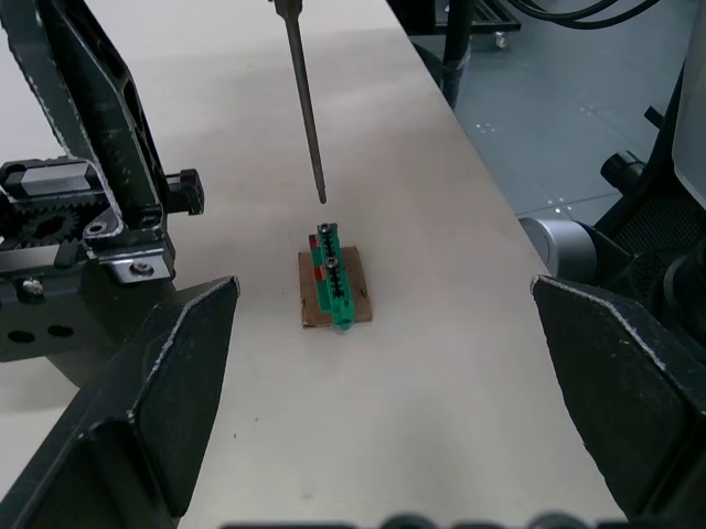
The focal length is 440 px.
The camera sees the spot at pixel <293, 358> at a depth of 163 millimeters.
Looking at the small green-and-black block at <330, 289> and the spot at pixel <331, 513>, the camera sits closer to the spot at pixel <331, 513>.
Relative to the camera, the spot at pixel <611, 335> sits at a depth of 72 millimeters.
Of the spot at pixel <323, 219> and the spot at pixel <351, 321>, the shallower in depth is the spot at pixel <351, 321>.
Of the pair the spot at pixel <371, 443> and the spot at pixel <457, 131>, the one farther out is the spot at pixel <457, 131>.
